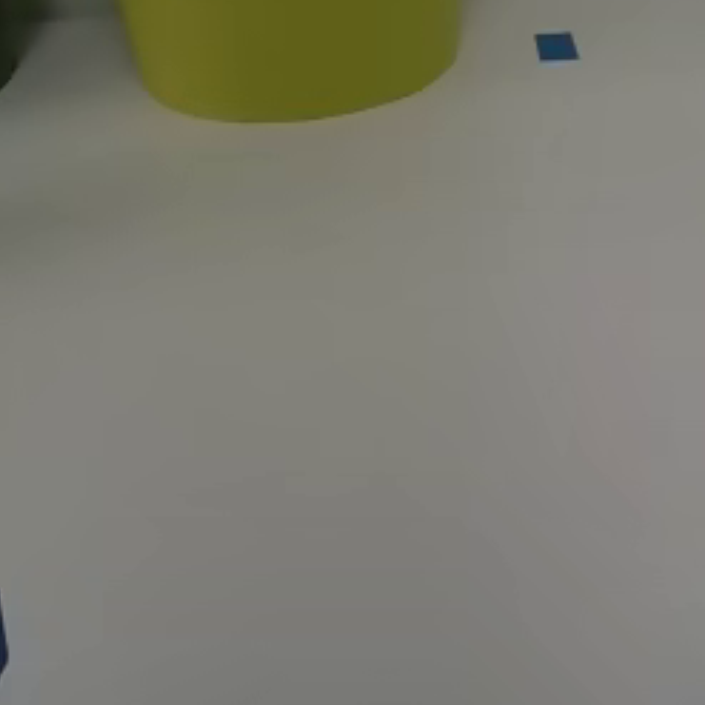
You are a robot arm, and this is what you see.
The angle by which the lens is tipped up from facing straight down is 54°.
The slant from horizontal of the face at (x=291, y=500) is 0°.
